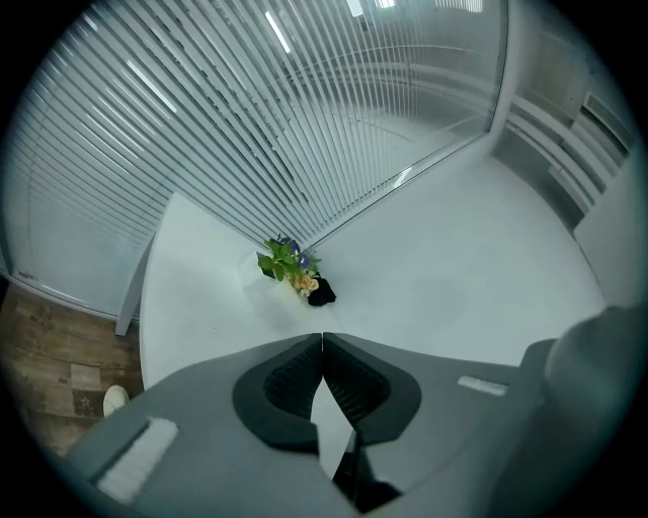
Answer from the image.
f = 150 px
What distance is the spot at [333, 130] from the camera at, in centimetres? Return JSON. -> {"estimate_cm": 35.0}
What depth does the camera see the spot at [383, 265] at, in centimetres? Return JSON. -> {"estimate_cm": 82.7}
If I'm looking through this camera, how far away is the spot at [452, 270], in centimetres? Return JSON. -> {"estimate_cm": 68.3}
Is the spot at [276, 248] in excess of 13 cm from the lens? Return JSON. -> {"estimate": true}
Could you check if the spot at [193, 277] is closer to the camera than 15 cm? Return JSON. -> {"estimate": false}
